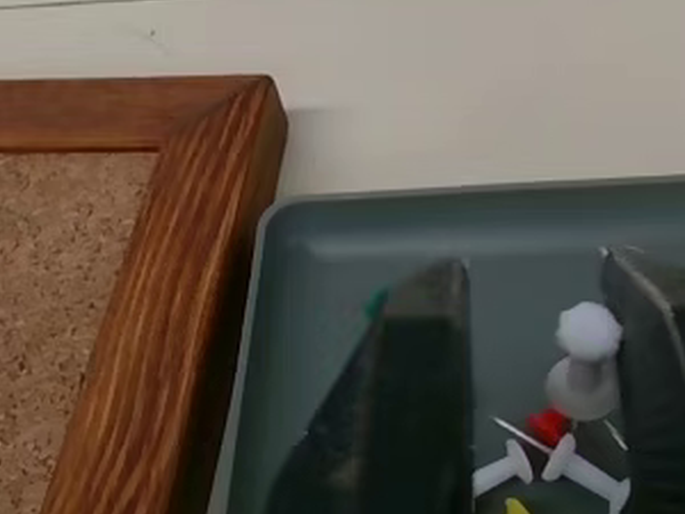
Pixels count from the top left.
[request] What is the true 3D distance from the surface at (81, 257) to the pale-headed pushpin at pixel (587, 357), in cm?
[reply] Roughly 10.8cm in a straight line.
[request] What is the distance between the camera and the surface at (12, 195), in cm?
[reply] Depth: 18.1cm.
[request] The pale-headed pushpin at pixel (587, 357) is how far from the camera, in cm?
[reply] The depth is 8.9cm.
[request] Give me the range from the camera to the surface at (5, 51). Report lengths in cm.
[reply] Approximately 22.7cm.
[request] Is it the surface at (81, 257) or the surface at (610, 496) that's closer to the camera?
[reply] The surface at (610, 496) sits closer.
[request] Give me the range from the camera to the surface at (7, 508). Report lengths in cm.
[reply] I'd estimate 14.4cm.
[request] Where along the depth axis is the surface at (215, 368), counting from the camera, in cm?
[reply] Approximately 15.5cm.
